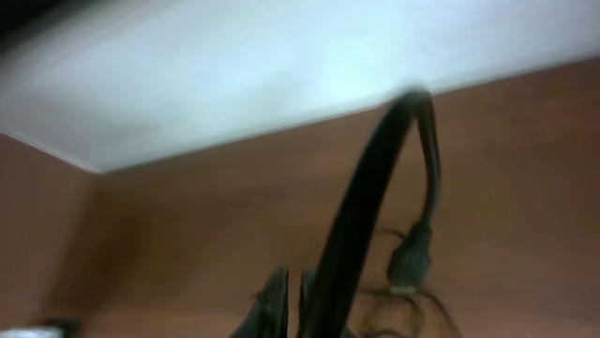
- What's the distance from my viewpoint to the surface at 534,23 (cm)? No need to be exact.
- Estimated at 51cm.
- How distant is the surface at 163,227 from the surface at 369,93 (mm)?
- Around 578mm, point to point.
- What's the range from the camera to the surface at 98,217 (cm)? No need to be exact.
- Maybe 85cm.
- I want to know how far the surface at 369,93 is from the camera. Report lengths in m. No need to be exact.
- The camera is 0.67m from the surface at 369,93.
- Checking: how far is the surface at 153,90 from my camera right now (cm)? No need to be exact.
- About 69cm from the camera.
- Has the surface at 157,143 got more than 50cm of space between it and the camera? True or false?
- true
